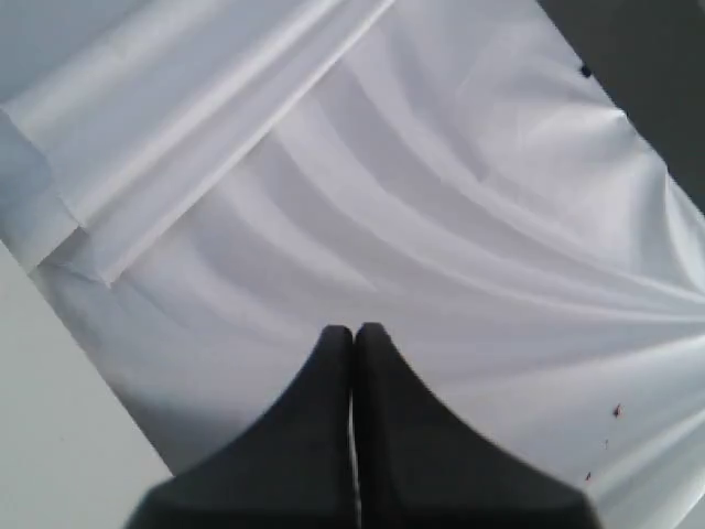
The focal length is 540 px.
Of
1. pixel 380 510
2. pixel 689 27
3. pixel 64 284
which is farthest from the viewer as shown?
pixel 64 284

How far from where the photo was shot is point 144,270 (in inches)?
35.01

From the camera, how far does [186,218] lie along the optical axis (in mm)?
900

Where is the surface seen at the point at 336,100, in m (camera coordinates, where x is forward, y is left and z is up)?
(0.916, 0.024, 0.235)

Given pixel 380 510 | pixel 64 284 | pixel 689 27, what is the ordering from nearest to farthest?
pixel 380 510
pixel 689 27
pixel 64 284

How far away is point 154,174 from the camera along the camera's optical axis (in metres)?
0.86

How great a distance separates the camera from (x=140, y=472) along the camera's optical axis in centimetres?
62.0

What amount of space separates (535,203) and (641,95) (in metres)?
0.23

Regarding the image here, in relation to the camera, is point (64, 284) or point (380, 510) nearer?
point (380, 510)

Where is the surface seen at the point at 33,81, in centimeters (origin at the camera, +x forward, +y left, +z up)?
(81.1, 46.9, 23.5)

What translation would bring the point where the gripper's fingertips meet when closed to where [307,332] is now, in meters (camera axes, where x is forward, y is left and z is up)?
(0.783, 0.073, -0.122)

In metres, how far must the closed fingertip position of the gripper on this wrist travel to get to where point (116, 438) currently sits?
0.60

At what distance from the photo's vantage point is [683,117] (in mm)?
831

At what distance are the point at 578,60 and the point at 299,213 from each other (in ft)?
1.72

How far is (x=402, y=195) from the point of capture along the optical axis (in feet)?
2.98

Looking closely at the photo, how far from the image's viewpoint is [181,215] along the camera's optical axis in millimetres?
873

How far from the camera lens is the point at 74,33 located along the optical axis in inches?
33.22

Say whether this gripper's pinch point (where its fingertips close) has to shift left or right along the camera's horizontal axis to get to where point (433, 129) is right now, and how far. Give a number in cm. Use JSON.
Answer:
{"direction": "right", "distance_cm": 13.7}

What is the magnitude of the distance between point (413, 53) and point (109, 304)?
2.122ft

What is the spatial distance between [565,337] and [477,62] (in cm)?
48.3

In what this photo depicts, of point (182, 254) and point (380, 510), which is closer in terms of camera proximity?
point (380, 510)

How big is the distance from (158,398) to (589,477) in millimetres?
709

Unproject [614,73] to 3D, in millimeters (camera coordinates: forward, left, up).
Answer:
(860, -414, 262)

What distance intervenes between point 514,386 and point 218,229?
558 millimetres

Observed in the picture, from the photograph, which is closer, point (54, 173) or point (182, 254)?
point (54, 173)

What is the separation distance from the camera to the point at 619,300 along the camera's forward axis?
3.017 feet

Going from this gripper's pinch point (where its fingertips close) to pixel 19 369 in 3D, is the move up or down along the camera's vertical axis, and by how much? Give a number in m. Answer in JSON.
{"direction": "down", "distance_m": 0.098}
